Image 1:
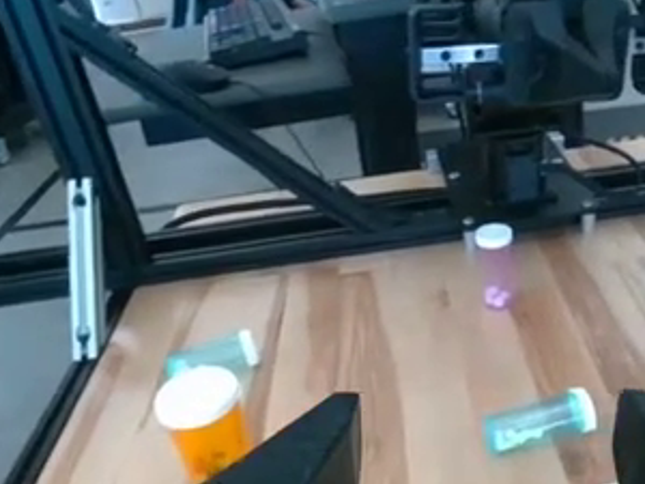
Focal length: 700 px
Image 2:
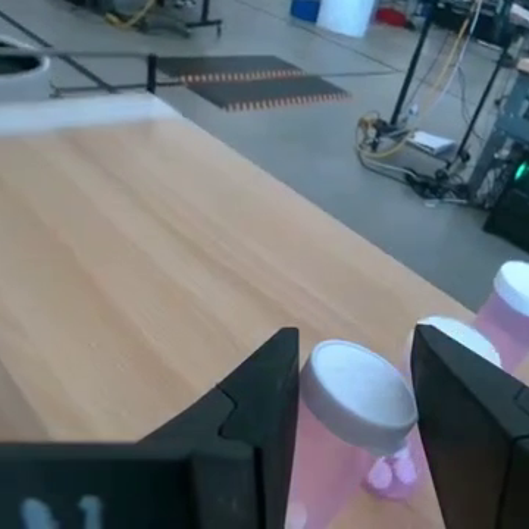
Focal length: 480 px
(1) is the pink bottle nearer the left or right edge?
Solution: right
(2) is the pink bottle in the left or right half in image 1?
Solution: right
